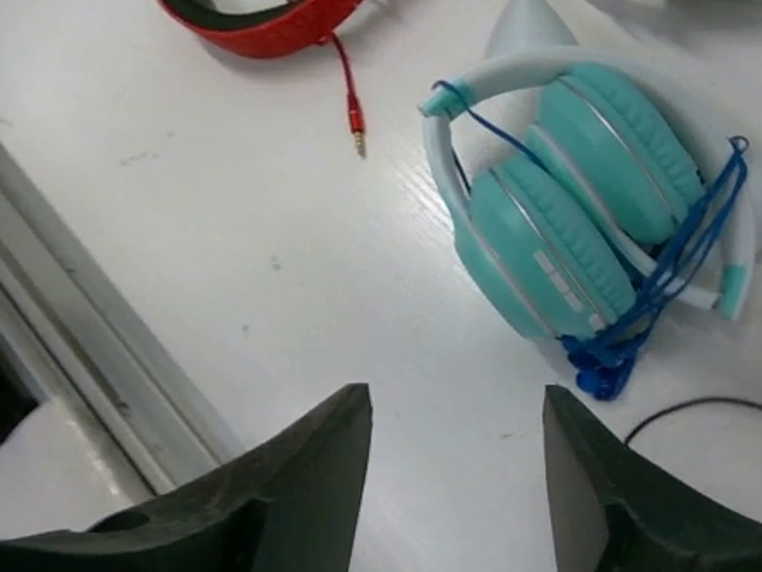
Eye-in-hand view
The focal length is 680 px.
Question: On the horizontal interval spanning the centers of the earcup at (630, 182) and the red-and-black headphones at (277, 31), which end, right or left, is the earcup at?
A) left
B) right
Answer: B

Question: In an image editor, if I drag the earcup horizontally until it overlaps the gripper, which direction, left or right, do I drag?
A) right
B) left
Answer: B

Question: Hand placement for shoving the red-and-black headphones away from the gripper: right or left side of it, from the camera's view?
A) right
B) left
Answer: A

